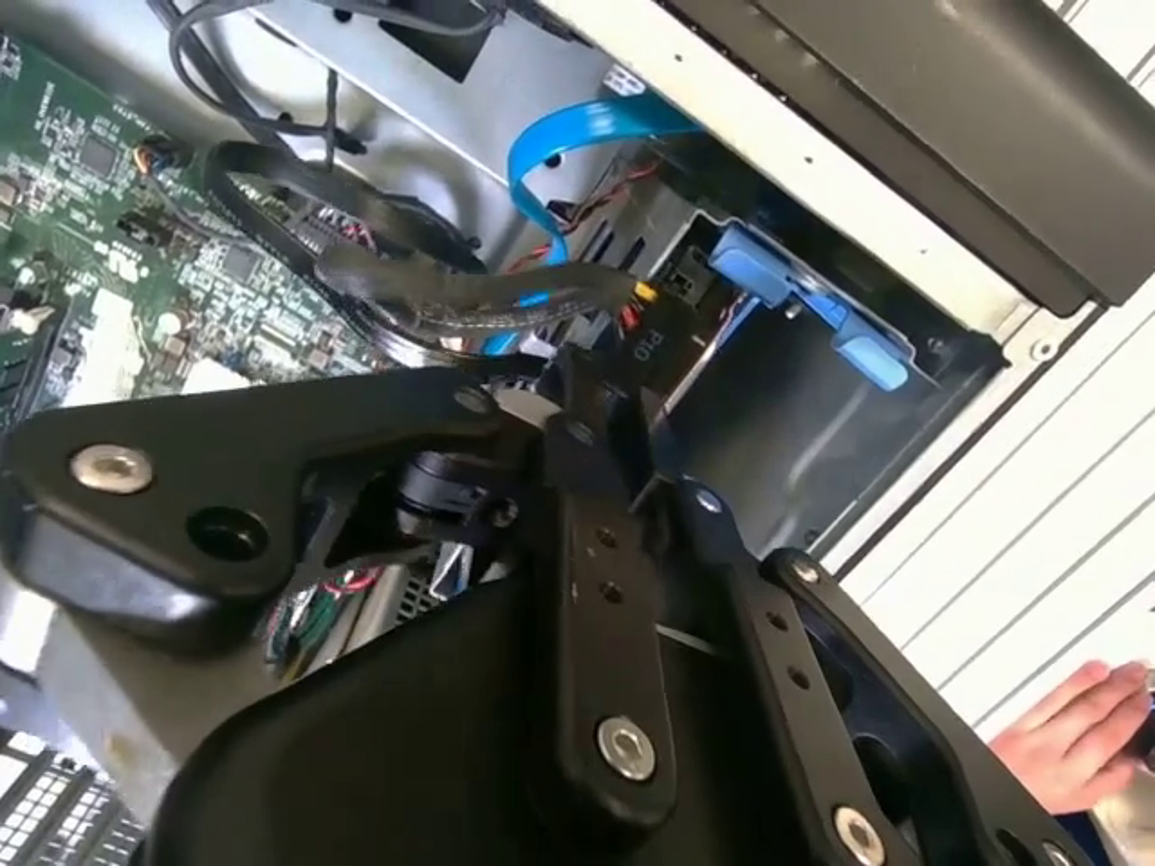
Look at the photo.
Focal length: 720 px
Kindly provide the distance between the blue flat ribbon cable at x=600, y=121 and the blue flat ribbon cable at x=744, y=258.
Roughly 0.038 m.

